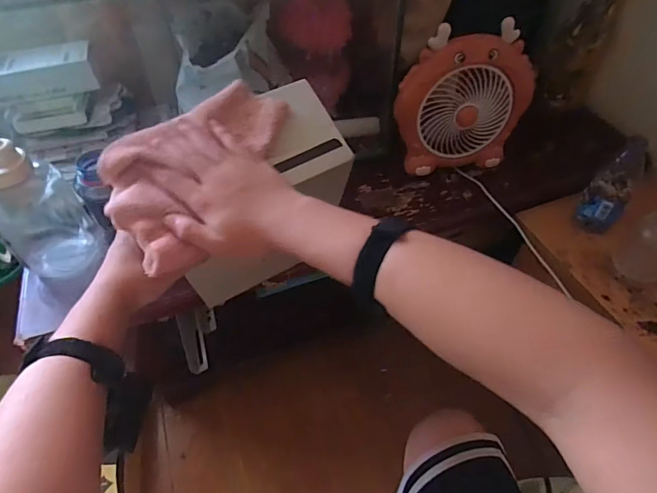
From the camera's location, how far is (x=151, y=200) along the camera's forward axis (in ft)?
1.352

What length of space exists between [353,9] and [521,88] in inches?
14.58

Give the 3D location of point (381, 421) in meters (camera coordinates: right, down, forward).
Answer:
(0.131, 0.427, 1.048)

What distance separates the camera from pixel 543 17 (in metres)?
0.948

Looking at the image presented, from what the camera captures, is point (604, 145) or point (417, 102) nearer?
point (417, 102)

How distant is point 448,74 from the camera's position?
2.362ft

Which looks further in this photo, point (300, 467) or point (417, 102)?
point (300, 467)

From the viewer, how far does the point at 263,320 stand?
1117mm

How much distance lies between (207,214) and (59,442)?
0.208 metres

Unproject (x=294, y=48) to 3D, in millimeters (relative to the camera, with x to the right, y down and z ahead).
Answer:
(-71, -411, 885)

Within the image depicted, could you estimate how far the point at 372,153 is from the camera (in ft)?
3.004

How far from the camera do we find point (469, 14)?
106.4 cm

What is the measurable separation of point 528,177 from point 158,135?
0.923m

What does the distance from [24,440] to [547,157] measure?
3.570 ft

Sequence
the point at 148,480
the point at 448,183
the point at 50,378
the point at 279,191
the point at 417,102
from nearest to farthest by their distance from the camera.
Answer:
the point at 50,378 < the point at 279,191 < the point at 417,102 < the point at 448,183 < the point at 148,480

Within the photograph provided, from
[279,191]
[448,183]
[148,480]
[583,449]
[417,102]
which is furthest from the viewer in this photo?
[148,480]

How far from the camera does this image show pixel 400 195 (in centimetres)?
83.9

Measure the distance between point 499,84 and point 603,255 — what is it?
0.353 metres

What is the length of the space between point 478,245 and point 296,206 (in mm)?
834

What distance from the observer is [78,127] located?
861 mm

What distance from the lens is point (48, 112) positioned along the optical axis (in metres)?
0.823

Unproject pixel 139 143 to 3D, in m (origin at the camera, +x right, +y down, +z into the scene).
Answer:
(-0.189, -0.103, 0.431)

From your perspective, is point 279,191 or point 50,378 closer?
point 50,378
